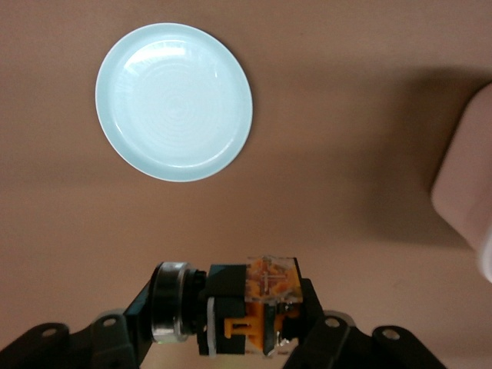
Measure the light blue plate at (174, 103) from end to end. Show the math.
Actual size: about 18.5 cm
Edge pixels: (137, 29), (210, 175)
Apparent size = sqrt((210 - 137)^2 + (175 - 29)^2) = 163 px
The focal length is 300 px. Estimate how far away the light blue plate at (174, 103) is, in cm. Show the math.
Distance = focal length * actual size / apparent size = 300 * 18.5 / 163 = 34.0 cm
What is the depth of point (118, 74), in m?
0.346
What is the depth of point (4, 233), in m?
0.436
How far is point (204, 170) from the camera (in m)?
0.393
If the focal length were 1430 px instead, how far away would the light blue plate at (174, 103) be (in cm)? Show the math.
Distance = focal length * actual size / apparent size = 1430 * 18.5 / 163 = 162.3 cm
